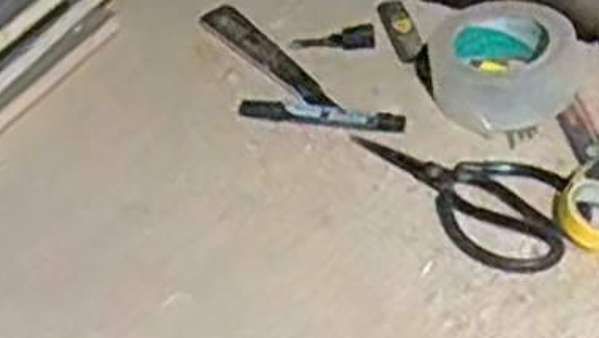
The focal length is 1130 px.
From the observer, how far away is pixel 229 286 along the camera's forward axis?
30.39 inches

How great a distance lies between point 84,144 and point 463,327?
337mm

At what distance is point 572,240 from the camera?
0.769 metres

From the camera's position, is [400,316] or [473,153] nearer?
[400,316]

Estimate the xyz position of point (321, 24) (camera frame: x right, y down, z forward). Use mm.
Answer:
(19, -122, 960)

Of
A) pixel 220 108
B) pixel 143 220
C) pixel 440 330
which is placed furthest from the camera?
pixel 220 108

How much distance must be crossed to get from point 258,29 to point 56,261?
272 mm

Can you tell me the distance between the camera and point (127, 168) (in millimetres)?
872

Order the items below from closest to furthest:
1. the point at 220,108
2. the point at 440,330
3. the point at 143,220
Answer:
the point at 440,330, the point at 143,220, the point at 220,108

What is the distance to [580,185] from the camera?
2.624 feet

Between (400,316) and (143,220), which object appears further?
(143,220)

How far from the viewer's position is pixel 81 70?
0.928 metres

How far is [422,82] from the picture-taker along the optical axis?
0.915 m

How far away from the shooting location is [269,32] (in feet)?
3.148

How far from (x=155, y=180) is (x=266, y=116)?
4.03 inches

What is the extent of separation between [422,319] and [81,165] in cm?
29.5

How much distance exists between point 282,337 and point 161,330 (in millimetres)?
77

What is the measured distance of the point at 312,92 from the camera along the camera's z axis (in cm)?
89.4

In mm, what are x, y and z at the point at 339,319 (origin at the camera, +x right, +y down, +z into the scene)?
(26, 99, 743)

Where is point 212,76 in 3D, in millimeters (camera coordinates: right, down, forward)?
(-70, -75, 929)

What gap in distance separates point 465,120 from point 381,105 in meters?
0.072

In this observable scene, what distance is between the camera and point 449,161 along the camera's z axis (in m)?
0.838
